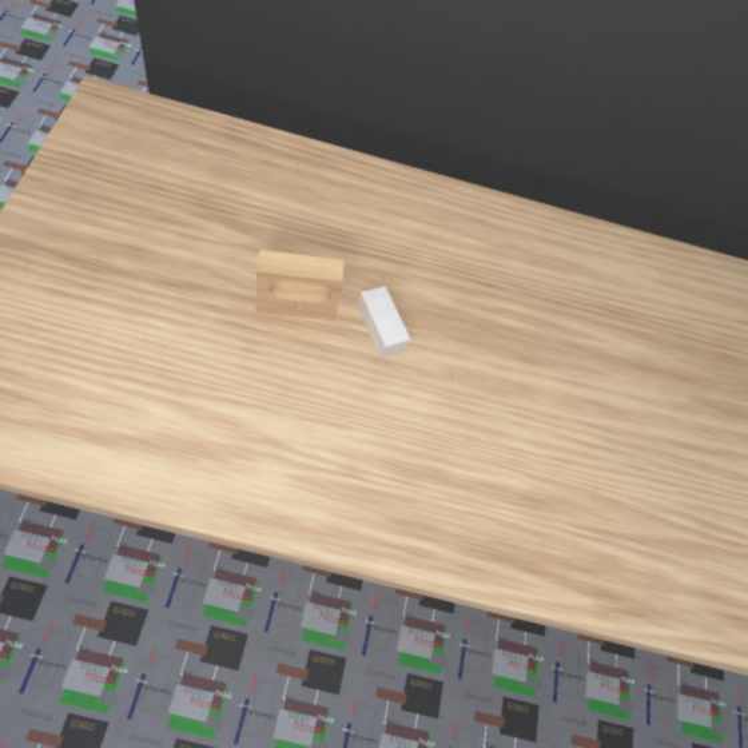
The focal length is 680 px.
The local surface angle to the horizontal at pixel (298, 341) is 0°.
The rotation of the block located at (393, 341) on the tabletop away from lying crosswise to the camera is 67°.
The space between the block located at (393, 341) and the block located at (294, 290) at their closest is 2.9 centimeters.
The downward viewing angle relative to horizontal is 62°.
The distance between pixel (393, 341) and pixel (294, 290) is 13.9 centimeters.
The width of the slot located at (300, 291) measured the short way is 3.9 centimeters.
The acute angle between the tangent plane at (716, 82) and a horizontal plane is 90°.
